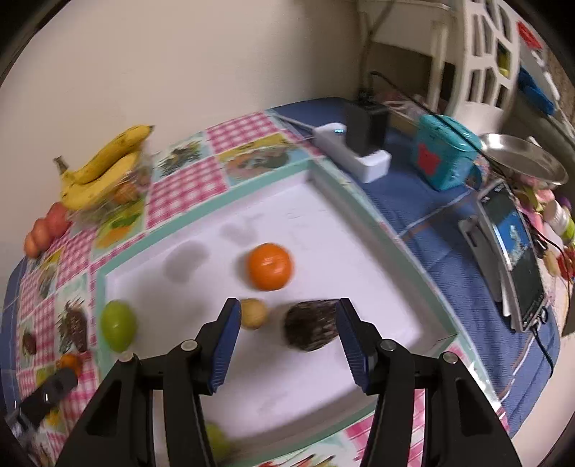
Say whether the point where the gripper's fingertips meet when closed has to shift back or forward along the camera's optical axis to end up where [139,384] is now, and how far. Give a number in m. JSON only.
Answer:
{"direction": "back", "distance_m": 0.076}

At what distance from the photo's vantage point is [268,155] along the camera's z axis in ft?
0.97

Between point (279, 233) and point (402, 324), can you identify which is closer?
point (402, 324)

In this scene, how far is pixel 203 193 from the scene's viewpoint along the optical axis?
0.26 meters

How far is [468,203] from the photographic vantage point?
0.729 ft

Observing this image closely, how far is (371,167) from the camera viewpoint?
0.24 m

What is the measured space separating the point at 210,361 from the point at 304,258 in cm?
14.5

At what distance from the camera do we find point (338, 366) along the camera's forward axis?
149 millimetres

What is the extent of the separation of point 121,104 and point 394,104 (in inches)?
22.13

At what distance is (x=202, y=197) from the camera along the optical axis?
0.26 metres

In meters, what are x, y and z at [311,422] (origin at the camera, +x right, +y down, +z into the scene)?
(0.019, 0.133, 0.128)

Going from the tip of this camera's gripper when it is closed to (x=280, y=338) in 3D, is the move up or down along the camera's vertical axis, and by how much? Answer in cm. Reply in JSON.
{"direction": "down", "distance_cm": 3.7}

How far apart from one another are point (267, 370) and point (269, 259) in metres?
0.09

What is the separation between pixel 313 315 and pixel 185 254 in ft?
0.50

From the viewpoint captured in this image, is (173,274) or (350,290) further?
(173,274)

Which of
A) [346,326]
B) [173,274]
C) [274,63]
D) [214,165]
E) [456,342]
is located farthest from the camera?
[274,63]

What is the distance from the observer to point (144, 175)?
295 mm

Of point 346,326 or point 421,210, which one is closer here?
point 346,326

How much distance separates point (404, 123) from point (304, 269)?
1.252 ft

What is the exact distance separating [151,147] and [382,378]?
0.51m

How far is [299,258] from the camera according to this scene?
0.20m

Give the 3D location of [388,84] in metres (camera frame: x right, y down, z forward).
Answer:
(0.266, -0.422, 0.413)

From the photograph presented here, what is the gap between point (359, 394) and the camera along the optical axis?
13.5 cm

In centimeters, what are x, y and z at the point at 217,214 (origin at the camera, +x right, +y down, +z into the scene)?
(-7.5, -3.5, 23.1)

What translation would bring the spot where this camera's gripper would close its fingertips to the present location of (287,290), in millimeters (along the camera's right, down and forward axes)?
(0, 1, 58)

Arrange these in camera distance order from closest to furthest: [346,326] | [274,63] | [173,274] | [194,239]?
[346,326] → [173,274] → [194,239] → [274,63]

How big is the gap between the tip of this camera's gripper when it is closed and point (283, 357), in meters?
0.06
